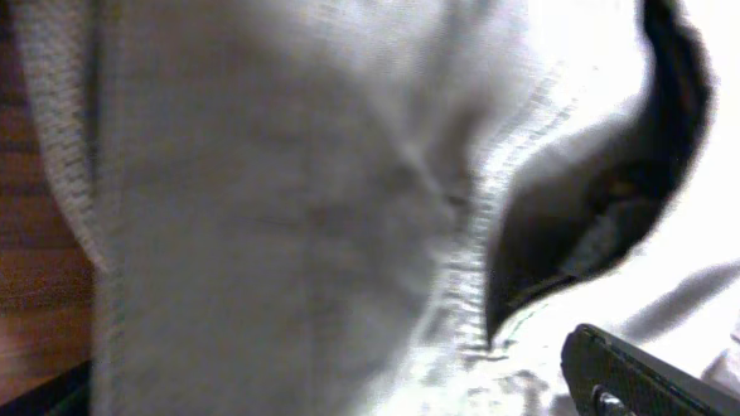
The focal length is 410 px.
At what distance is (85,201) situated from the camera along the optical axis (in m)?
0.087

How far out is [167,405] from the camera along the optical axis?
0.093m

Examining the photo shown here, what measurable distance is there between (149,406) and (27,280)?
36mm

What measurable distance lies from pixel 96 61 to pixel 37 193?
1.18 inches

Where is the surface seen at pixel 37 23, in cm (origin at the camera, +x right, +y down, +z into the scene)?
(-6.6, -3.6, 7.9)

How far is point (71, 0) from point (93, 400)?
77 millimetres

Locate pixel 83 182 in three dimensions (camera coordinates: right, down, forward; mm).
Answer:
(-61, -5, 86)

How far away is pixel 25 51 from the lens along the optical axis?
79 millimetres

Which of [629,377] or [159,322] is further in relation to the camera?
[159,322]

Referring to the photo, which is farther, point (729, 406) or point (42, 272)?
point (42, 272)

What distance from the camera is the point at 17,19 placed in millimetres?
78

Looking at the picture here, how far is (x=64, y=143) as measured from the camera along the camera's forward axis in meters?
0.084

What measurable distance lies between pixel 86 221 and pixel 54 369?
1.29 inches

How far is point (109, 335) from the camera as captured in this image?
0.089 meters

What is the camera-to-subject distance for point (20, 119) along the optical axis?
80 mm

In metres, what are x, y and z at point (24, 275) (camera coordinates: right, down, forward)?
(-0.071, 0.014, 0.083)

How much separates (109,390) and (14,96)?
0.194ft

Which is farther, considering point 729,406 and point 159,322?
point 159,322

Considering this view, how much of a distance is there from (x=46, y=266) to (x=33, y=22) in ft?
0.161

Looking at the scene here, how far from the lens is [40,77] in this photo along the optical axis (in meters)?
0.081

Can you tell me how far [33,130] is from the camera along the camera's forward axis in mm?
81
